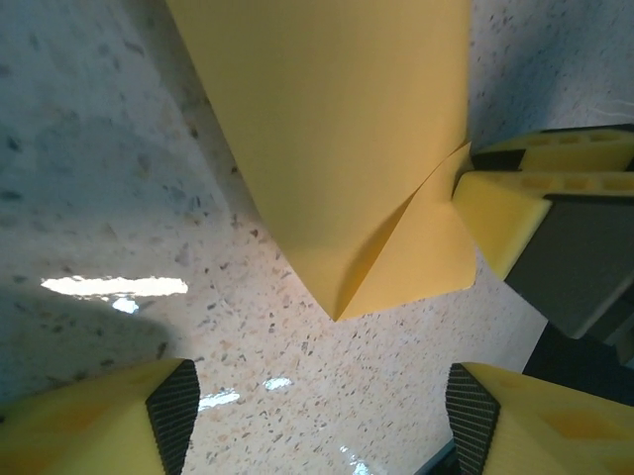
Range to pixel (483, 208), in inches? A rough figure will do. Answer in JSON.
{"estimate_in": 6}
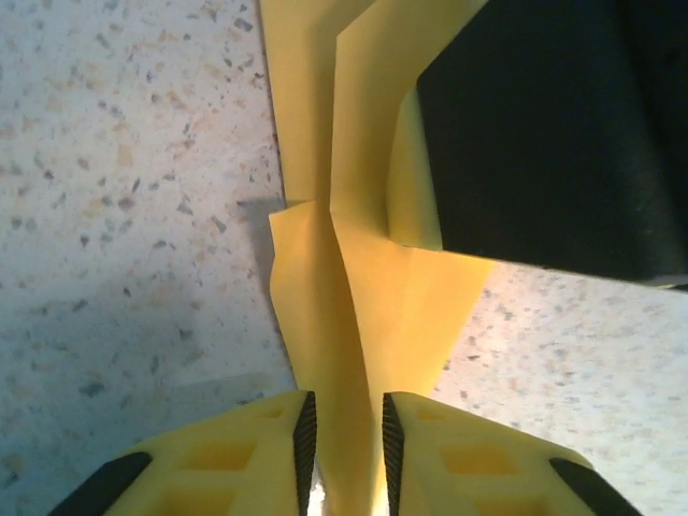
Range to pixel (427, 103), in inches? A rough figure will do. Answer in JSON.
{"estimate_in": 3}
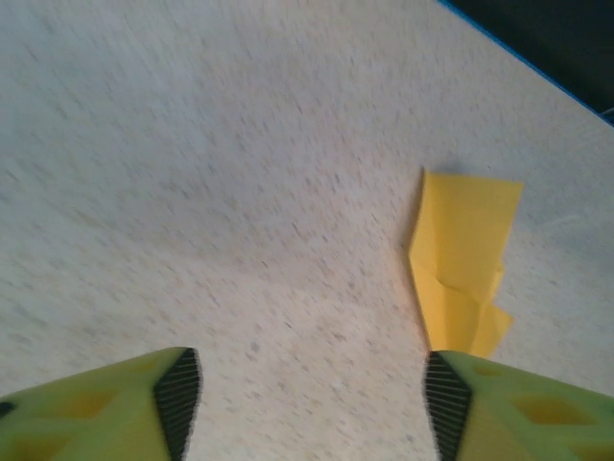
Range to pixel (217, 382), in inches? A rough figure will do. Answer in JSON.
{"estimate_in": 9}
